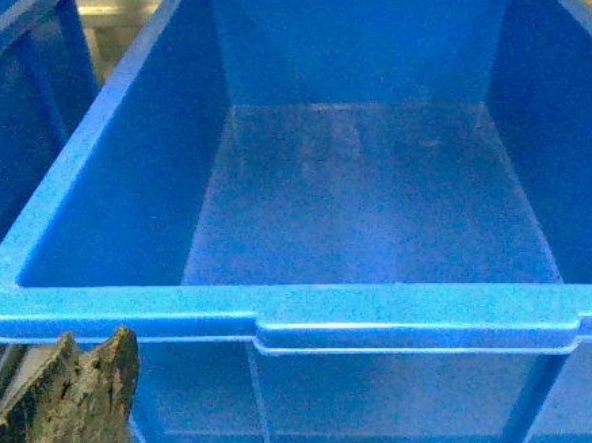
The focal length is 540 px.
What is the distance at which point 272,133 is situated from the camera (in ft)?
2.088

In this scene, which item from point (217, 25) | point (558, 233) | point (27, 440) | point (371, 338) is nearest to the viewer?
point (27, 440)

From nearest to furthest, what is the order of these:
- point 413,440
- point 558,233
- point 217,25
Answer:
point 413,440 → point 558,233 → point 217,25

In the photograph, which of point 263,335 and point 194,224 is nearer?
point 263,335

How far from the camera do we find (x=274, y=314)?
0.194 metres

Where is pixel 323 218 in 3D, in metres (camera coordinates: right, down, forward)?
(0.026, -0.002, 0.511)

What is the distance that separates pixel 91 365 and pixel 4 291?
15.0cm

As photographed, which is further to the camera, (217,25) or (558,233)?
(217,25)

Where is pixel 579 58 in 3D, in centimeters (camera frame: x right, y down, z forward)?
(22.4, -12.9, 41.5)

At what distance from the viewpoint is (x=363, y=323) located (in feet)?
0.619

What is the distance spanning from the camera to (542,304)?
0.633ft

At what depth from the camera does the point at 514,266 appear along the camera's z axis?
45.1 cm

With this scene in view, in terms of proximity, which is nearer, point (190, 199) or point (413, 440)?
point (413, 440)

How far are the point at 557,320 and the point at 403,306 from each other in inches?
2.18

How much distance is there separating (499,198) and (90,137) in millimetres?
387

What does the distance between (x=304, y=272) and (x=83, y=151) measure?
219mm

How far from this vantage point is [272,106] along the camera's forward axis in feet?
2.223

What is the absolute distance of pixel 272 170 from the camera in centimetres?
57.7

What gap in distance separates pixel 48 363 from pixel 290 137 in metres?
0.559

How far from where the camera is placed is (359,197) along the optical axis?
1.756 feet

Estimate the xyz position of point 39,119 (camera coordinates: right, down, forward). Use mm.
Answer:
(-248, -98, 535)

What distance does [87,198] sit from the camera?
0.285 meters

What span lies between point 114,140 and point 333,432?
0.208m
